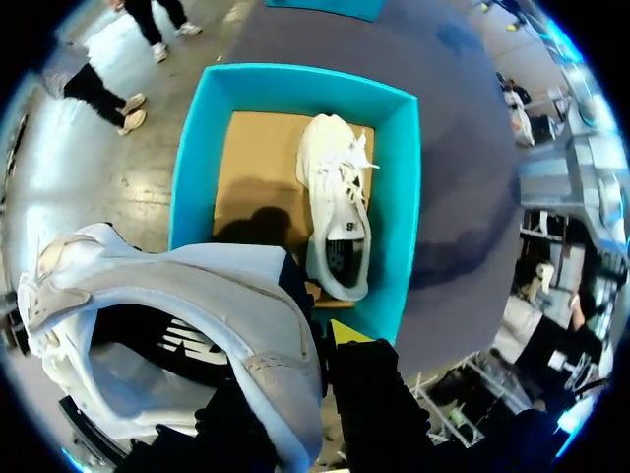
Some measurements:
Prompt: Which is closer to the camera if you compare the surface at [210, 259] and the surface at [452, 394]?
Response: surface at [210, 259]

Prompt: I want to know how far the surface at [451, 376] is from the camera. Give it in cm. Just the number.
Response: 145.9

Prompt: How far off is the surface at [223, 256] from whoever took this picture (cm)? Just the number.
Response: 10.8

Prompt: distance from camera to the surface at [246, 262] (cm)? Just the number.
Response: 11.0

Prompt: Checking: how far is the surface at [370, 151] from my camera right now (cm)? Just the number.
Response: 35.8

